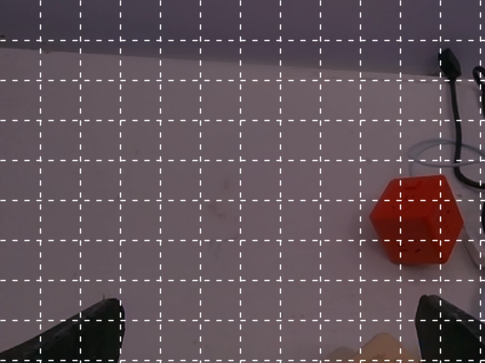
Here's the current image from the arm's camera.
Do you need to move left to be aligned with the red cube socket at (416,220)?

no

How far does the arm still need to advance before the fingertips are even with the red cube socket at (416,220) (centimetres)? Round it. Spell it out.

twenty centimetres

